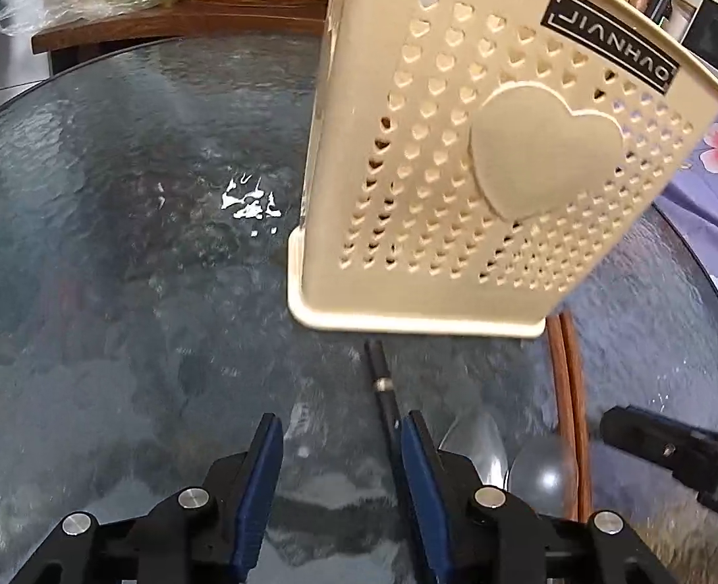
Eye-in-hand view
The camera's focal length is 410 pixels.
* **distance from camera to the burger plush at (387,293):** not in frame
* **the spot at (219,73) observed depth:** 13.4 inches
* **measured depth of the holder at (484,151):** 4.3 inches
